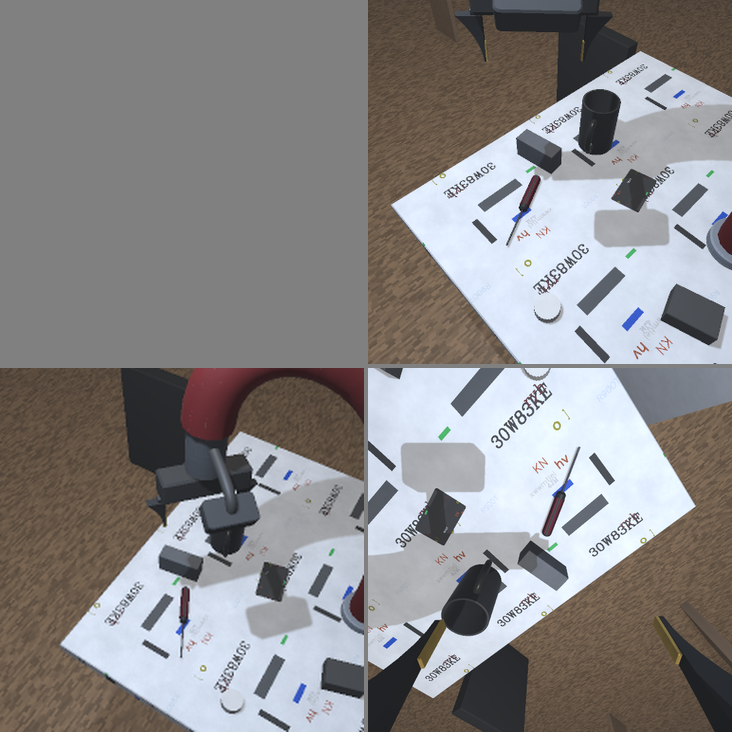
Which is at less depth: the card at (440, 517) or the point at (574, 580)?
A. the point at (574, 580) B. the card at (440, 517)
=> B
Can you tell how far the screwdriver at (556, 506) is from the camera?
A. 38.2 inches B. 62.9 inches C. 23.2 inches D. 14.0 inches
=> D
Tell me the distance between the camera and the point at (614, 676).
A. 129.9 inches B. 74.5 inches C. 42.7 inches D. 24.5 inches
=> B
Compute the depth of the mug at (469, 612) in camera coordinates.
A. 31.8 inches B. 15.0 inches
=> B
